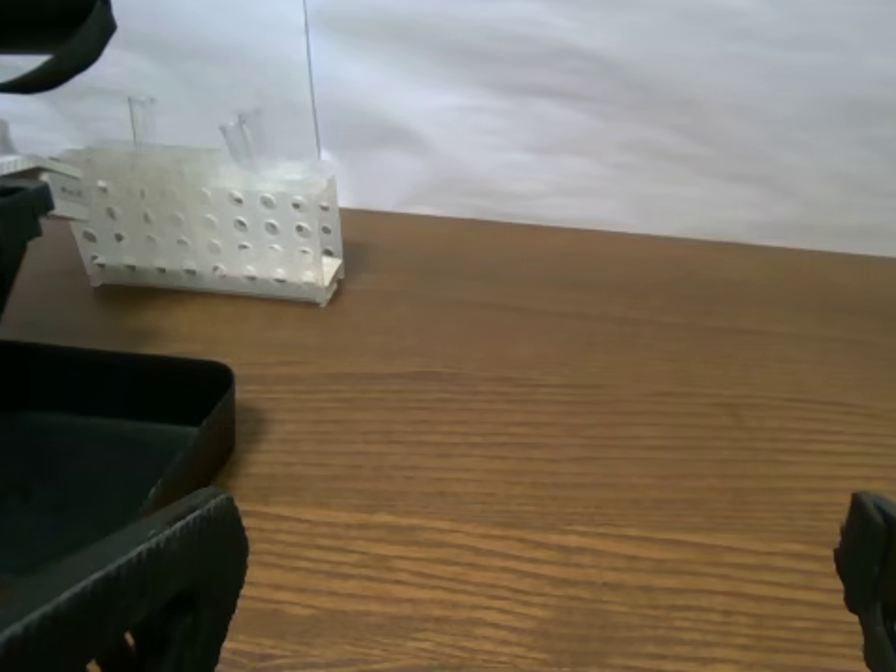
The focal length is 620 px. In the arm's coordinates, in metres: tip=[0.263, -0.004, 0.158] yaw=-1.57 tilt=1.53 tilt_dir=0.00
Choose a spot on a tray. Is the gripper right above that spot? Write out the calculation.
Tray: pixel (72, 467)
Going straight down, the gripper lands: below the picture
Error right in the picture ≈ -0.229 m
Error up in the picture ≈ 0.160 m
Picture right, in the arm's axes = (cos(yaw), sin(yaw)) = (cos(-1.57), sin(-1.57)) = (0.001, -1.000)
Picture up, in the arm's axes = (-sin(yaw), cos(yaw)) = (1.000, 0.001)
Move = error right × picture right + error up × picture up = -0.229 × (0.001, -1.000) + 0.160 × (1.000, 0.001) = (0.160, 0.229) m
New position = tip + move = (0.263, -0.004) + (0.160, 0.229) = (0.423, 0.225) m
Length of the move = √(0.160² + 0.229²) = 0.279 m
Lined up (within 0.02 m)? 0.279 ≥ 0.02, so no
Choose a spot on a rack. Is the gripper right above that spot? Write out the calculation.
Rack: pixel (213, 226)
Going straight down, the gripper lands: below the picture
Error right in the picture ≈ -0.230 m
Error up in the picture ≈ 0.339 m
Picture right, in the arm's axes = (cos(yaw), sin(yaw)) = (cos(-1.57), sin(-1.57)) = (0.001, -1.000)
Picture up, in the arm's axes = (-sin(yaw), cos(yaw)) = (1.000, 0.001)
Move = error right × picture right + error up × picture up = -0.230 × (0.001, -1.000) + 0.339 × (1.000, 0.001) = (0.339, 0.230) m
New position = tip + move = (0.263, -0.004) + (0.339, 0.230) = (0.602, 0.226) m
Length of the move = √(0.339² + 0.230²) = 0.410 m
Lined up (within 0.02 m)? 0.410 ≥ 0.02, so no
